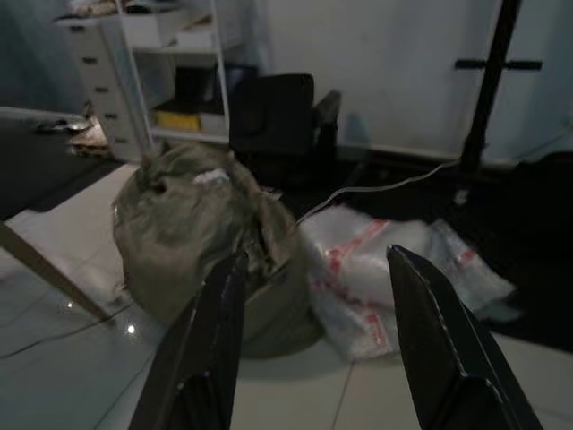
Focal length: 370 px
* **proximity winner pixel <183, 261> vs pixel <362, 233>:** pixel <183, 261>
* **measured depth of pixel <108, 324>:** 1.132 m
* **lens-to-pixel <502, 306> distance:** 1.075 m
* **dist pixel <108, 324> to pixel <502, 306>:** 1.178 m
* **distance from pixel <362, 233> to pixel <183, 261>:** 0.509 m
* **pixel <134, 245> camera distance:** 0.895 m
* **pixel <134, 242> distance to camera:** 0.898 m
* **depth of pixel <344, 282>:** 0.950 m
